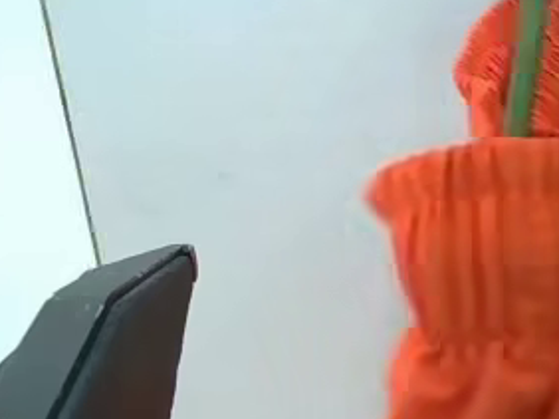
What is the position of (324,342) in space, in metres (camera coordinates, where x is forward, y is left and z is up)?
(0.291, -0.017, -0.050)

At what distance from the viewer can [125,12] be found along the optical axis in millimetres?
442

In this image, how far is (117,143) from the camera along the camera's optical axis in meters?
0.403

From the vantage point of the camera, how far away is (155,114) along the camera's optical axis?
39.7 cm

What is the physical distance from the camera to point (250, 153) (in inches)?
13.89

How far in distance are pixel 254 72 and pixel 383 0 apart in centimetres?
6.9

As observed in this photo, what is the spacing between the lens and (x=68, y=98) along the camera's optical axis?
438 millimetres

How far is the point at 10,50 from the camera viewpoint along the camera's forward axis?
484mm

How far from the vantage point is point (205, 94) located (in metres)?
0.384

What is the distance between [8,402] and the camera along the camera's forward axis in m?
0.070

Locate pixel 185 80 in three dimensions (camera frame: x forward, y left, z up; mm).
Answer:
(396, 45, 64)

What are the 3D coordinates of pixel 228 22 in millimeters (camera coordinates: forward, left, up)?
(397, 24, 93)

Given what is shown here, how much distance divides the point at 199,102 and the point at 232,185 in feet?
0.184

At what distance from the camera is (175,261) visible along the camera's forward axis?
10.0 centimetres
